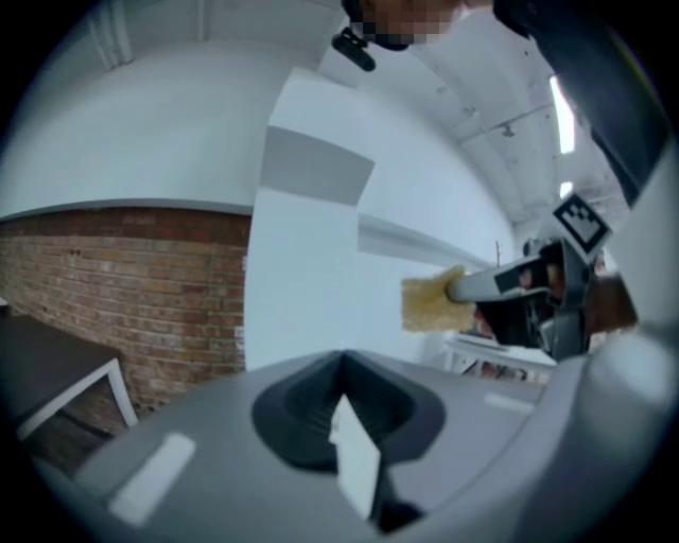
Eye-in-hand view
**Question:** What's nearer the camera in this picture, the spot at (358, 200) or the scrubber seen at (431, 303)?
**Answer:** The scrubber seen at (431, 303).

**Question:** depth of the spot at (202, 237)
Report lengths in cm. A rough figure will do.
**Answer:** 53 cm.

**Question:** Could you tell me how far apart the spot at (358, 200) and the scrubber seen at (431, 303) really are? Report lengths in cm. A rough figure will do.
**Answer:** 57 cm.

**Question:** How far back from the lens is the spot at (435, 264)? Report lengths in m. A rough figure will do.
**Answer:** 1.17 m.

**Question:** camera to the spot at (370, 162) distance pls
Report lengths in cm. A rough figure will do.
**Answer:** 51 cm.

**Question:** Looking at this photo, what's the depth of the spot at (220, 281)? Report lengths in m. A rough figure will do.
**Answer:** 0.57 m.

